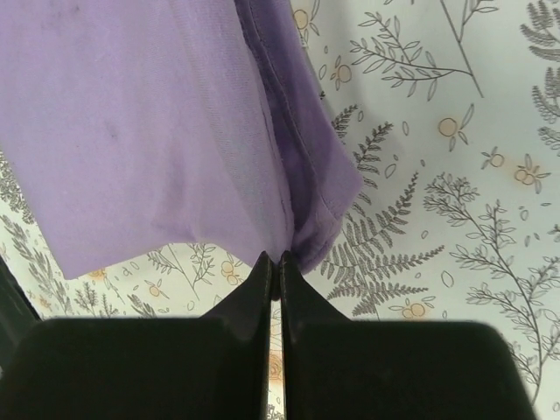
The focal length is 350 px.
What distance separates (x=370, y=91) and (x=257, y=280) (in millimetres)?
113

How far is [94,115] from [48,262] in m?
0.182

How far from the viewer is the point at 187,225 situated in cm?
20.9

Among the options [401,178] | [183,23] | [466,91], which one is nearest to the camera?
[183,23]

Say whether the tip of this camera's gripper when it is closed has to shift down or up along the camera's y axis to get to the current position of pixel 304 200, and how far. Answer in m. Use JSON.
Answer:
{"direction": "up", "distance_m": 0.026}

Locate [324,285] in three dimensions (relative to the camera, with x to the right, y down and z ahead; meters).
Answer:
(0.028, 0.046, 0.218)

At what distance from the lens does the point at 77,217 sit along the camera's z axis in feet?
0.738

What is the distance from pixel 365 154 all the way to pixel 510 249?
0.088 metres

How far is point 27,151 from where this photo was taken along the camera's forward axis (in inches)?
8.47

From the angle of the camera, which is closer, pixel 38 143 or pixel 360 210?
pixel 360 210

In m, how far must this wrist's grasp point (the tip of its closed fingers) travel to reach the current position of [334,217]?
0.047

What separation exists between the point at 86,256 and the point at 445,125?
237mm

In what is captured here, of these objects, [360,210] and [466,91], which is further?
[360,210]

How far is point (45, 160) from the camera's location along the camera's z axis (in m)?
0.215

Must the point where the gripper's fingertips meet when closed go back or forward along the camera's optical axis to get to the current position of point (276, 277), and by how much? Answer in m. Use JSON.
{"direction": "back", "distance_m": 0.031}

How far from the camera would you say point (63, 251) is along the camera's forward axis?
0.775ft

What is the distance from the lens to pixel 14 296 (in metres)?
0.350

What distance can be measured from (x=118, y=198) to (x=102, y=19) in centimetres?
9.9

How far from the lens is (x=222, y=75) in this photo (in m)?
0.131

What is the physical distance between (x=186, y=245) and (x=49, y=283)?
0.175 meters

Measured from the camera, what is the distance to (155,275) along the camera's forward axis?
267mm

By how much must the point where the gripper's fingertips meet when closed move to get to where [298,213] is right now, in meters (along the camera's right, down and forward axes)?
(0.011, -0.020, 0.029)

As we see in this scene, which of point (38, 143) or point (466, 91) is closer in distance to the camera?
point (466, 91)

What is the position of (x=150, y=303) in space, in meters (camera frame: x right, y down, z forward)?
(-0.107, 0.073, 0.282)

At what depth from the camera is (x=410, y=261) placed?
193 millimetres

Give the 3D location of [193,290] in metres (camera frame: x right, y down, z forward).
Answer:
(-0.065, 0.057, 0.259)

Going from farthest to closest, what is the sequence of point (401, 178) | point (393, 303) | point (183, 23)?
point (393, 303), point (401, 178), point (183, 23)
